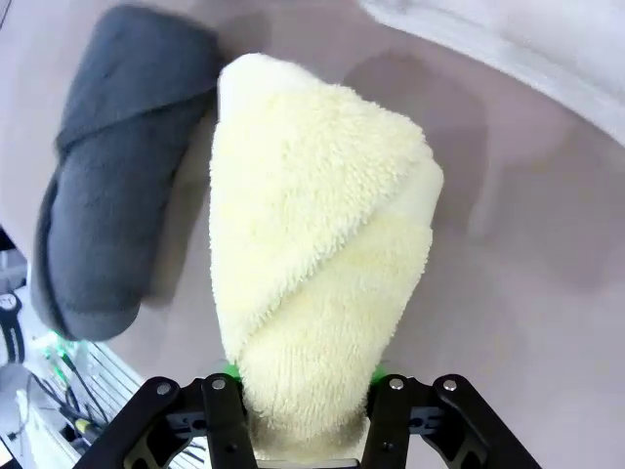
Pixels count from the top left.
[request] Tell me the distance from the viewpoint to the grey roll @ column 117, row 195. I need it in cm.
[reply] 16.9
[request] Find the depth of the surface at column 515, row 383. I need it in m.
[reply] 0.177
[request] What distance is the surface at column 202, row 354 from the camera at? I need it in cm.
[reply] 25.1
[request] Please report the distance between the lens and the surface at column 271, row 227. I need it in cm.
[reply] 9.8
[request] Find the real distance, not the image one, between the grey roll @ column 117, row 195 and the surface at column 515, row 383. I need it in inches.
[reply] 9.9
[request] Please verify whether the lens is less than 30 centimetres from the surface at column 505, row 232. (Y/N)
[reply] Y
